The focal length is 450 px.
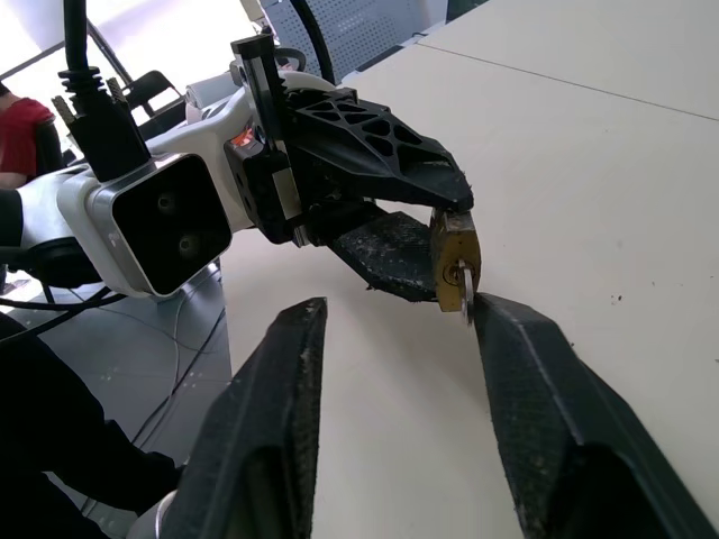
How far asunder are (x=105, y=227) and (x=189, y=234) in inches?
1.09

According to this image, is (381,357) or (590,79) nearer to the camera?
(381,357)

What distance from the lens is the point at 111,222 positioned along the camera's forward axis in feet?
0.435

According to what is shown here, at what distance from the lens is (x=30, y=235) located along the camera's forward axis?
0.247 metres

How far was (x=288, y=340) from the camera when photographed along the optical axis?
7.6 centimetres

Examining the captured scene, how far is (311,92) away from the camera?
0.535ft

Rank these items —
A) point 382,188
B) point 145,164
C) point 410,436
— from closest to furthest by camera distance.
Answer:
1. point 382,188
2. point 145,164
3. point 410,436

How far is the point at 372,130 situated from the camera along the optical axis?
0.127 m

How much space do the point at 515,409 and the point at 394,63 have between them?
68.1 cm

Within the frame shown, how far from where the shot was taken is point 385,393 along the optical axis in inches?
9.78

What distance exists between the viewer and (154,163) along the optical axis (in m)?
0.147

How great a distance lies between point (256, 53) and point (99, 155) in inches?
2.28

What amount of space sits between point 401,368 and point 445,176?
170 mm

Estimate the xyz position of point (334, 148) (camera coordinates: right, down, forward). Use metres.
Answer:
(-0.006, -0.035, 0.128)

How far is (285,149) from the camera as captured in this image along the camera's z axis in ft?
0.487

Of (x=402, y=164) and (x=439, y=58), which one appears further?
(x=439, y=58)

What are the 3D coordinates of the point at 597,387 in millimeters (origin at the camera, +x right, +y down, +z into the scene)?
(34, 17, 62)

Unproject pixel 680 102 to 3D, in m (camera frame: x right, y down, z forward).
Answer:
(0.237, -0.123, 0.324)

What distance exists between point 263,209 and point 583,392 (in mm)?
123

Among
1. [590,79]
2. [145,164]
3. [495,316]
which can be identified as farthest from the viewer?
[590,79]

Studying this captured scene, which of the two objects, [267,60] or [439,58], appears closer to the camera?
[267,60]

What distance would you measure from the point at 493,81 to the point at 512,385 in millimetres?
478

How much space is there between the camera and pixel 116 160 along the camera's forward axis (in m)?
0.139
